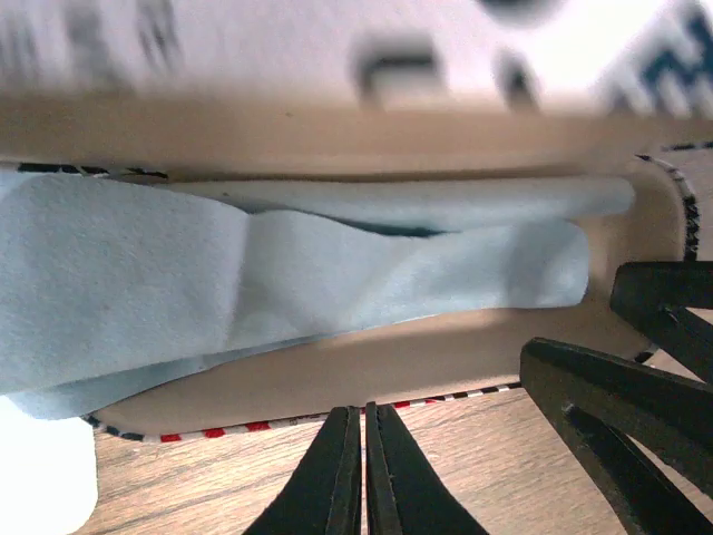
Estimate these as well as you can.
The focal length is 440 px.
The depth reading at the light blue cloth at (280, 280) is 10 centimetres.
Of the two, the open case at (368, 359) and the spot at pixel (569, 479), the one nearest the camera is the open case at (368, 359).
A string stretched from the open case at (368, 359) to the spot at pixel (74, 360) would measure 6 centimetres.
